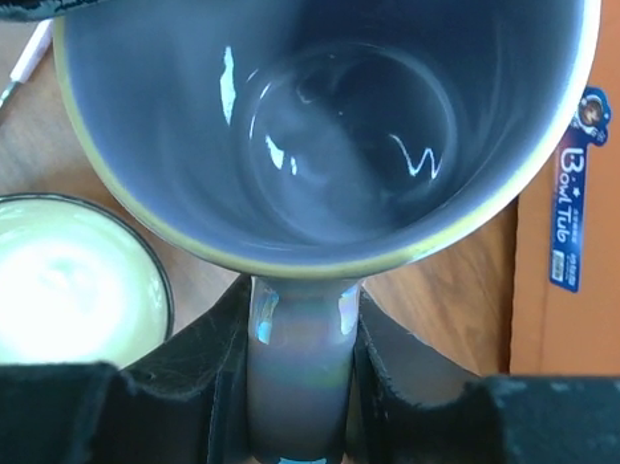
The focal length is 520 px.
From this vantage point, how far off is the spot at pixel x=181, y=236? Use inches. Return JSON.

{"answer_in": 3.1}

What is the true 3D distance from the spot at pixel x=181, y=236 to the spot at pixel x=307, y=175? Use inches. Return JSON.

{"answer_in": 3.1}

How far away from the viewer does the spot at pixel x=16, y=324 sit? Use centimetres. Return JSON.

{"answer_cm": 30.5}

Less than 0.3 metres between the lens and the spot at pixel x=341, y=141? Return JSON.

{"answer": true}

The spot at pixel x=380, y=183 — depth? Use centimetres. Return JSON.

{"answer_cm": 15.6}

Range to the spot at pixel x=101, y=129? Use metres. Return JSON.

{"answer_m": 0.084}

